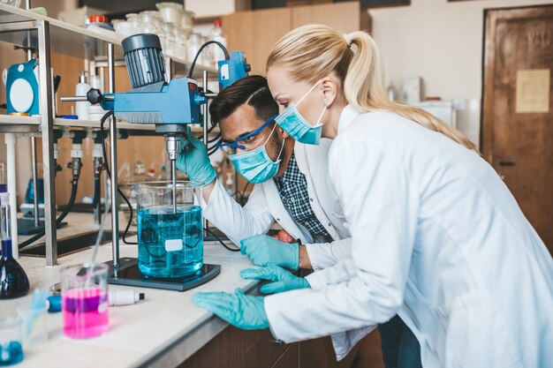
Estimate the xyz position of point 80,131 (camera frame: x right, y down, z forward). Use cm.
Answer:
(-65, -18, 164)

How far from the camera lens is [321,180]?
149 centimetres

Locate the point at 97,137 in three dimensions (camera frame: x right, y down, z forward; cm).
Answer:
(-65, -17, 178)

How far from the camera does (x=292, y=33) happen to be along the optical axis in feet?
3.70

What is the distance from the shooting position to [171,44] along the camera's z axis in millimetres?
2102

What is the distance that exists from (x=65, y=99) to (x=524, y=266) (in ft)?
3.67

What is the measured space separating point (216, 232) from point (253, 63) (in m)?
2.65

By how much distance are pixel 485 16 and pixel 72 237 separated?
12.0 ft

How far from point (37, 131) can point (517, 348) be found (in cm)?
130

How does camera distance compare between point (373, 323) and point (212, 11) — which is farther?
point (212, 11)

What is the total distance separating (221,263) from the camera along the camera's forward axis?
132cm

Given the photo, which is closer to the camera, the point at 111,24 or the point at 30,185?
the point at 111,24

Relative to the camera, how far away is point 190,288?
1.06m

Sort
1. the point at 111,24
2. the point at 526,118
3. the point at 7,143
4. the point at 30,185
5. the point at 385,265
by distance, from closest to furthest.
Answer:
the point at 385,265, the point at 7,143, the point at 111,24, the point at 30,185, the point at 526,118

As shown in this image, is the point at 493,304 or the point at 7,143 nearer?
the point at 493,304

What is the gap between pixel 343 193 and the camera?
3.04 ft

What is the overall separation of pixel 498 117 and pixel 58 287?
388 cm

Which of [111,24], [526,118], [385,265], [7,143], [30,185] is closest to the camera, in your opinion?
[385,265]

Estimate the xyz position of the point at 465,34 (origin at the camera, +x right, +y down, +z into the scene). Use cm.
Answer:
(157, -124, 406)

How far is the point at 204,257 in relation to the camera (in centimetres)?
140

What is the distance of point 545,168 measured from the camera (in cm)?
398

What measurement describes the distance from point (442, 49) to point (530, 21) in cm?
69

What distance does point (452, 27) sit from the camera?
13.4 ft
